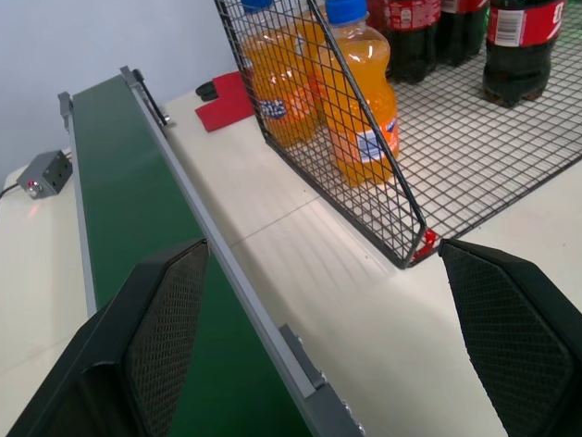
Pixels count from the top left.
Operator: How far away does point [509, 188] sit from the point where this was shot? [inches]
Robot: 12
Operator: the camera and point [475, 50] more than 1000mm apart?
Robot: No.
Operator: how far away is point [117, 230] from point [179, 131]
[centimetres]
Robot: 29
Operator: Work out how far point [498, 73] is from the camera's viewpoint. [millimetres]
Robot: 357
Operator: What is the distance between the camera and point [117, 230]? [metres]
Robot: 0.27
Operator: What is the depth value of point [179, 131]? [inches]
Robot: 20
